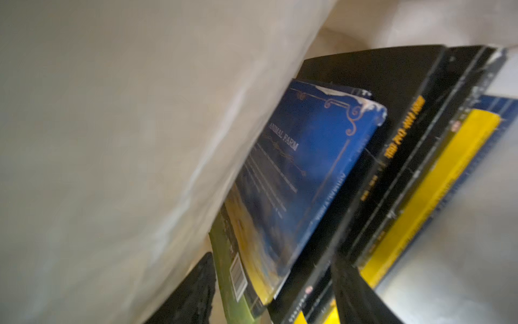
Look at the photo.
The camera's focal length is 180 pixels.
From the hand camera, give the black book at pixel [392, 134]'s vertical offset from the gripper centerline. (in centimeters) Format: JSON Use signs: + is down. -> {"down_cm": -5.2}
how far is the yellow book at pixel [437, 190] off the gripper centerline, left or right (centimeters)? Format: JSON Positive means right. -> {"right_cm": 10.0}
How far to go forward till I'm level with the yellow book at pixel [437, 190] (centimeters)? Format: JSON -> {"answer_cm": 2.7}
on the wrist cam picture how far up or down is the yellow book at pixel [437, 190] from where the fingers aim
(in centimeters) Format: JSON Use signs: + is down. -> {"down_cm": -2.3}
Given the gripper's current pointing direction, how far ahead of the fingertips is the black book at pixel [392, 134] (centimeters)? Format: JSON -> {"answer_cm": 3.8}
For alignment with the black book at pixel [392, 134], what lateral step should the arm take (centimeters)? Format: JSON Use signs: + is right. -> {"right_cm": 7.1}
